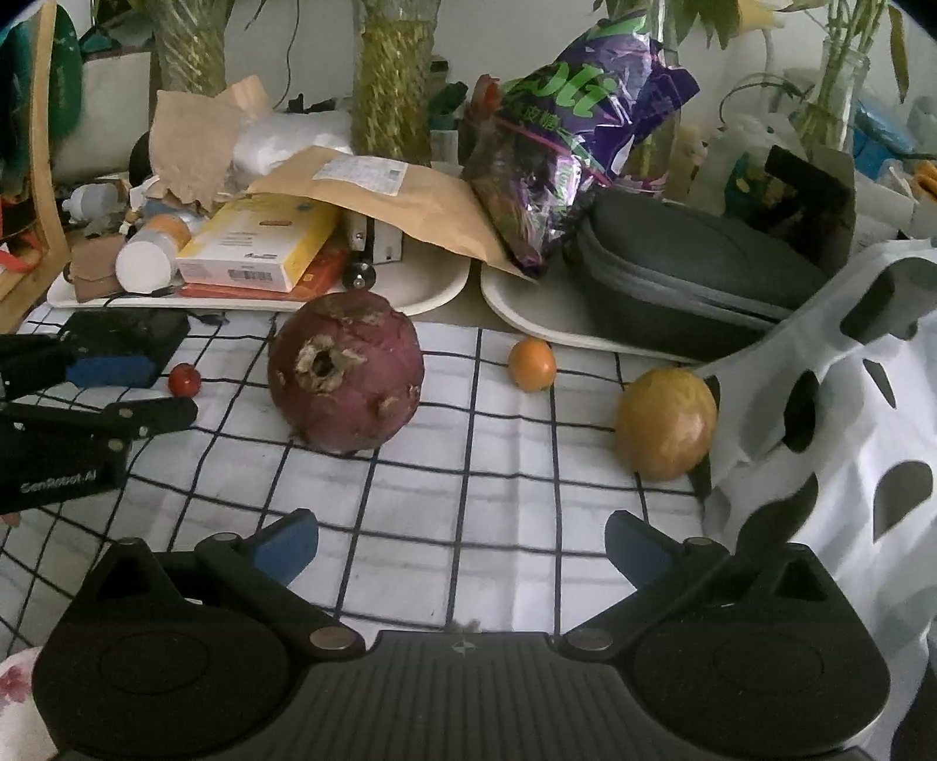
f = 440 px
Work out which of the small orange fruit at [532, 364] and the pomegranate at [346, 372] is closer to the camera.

The pomegranate.

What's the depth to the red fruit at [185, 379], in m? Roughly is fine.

About 0.22 m.

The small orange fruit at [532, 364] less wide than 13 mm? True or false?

False.

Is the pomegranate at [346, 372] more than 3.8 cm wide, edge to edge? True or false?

True.

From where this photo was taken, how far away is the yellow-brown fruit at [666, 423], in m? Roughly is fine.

About 0.20 m.

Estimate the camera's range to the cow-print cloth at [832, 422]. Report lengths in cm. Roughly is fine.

About 15 cm.

